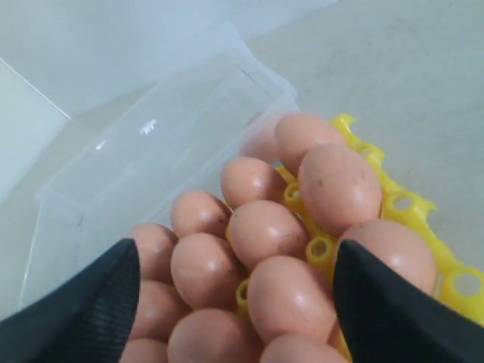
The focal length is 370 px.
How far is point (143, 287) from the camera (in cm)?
24.8
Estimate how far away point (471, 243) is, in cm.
20.4
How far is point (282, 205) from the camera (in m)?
0.249
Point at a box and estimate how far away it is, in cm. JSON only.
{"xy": [151, 128], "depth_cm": 53.9}
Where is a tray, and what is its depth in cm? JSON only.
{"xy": [401, 201], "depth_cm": 19.5}
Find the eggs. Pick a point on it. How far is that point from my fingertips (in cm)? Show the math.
Where the fingertips would meet: pixel (239, 265), depth ~ 12.0 cm
Eggs: pixel (261, 231), depth ~ 21.1 cm
Forward = object depth - fingertip depth = 21.1 - 12.0 = 9.1 cm
Right of the fingertips ~ 1.2 cm
Down from the fingertips ~ 0.5 cm
Total distance = sqrt(forward**2 + right**2 + down**2) = sqrt(9.1**2 + 1.2**2 + 0.5**2) = 9.2 cm
